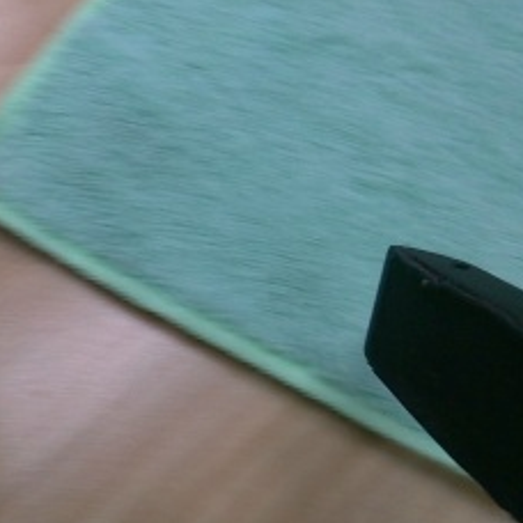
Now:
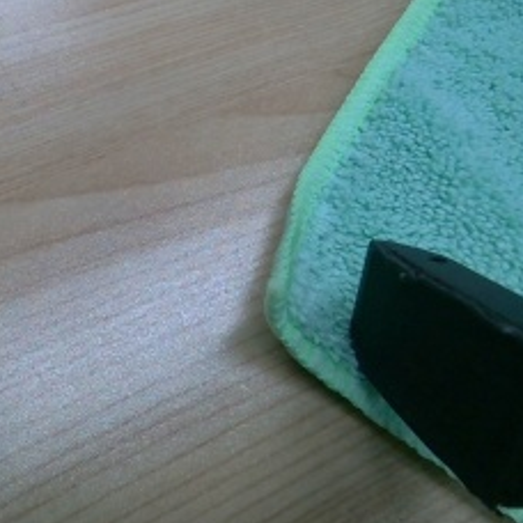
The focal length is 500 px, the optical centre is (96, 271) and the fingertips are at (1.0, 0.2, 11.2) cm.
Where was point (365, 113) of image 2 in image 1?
[59, 52]
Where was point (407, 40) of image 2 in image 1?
[99, 2]
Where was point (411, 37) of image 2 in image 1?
out of view
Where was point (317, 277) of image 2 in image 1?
[5, 161]
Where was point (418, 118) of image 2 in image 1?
[95, 51]
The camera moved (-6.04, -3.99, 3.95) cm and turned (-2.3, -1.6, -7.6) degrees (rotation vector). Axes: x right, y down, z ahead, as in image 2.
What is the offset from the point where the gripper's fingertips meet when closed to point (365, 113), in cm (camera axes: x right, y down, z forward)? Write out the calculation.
Match in image 1: (59, 52)
Lens distortion: small
Corrected for the turn = (59, 52) rotated by (2.3, 1.6, 7.6) degrees = (104, 26)
Parallax in x = 104 - 365 = -261 px
Pixels from centre = 104 - 96 = 8 px
Depth = (focal length * move right - pixels from centre * move ahead) / parallax = (500 * (-6.04) - 8 * 3.95) / (-261) = (-3020 - 31.6) / (-261) = -3051.6 / (-261) = 11.7 cm
Right of the camera = (x - centre x) * depth / focal length = (365 - 96) * 11.7 / 500 = 6.3 cm
Down from the camera = (y - centre y) * depth / focal length = (113 - 271) * 11.7 / 500 = -3.7 cm
From the fingertips = (right, down, depth) - fingertips = (6.3, -3.7, 11.7) - (1.0, 0.2, 11.2) = (5.3, -3.9, 0.5) cm
Would closing now pinch that exact spot? no
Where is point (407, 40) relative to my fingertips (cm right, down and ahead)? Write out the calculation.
Match in image 1: (99, 2)
Lens distortion: small
Corrected for the turn = (99, 2) rotated by (2.3, 1.6, 7.6) degrees = (151, -21)
Parallax in x = 151 - 407 = -256 px
Pixels from centre = 151 - 96 = 55 px
Depth = (focal length * move right - pixels from centre * move ahead) / parallax = (500 * (-6.04) - 55 * 3.95) / (-256) = (-3020 - 217.25) / (-256) = -3237.25 / (-256) = 12.6 cm
Right of the camera = (x - centre x) * depth / focal length = (407 - 96) * 12.6 / 500 = 7.8 cm
Down from the camera = (y - centre y) * depth / focal length = (40 - 271) * 12.6 / 500 = -5.8 cm
From the fingertips = (right, down, depth) - fingertips = (7.8, -5.8, 12.6) - (1.0, 0.2, 11.2) = (6.8, -6.0, 1.4) cm
Would closing now pinch that exact spot? no
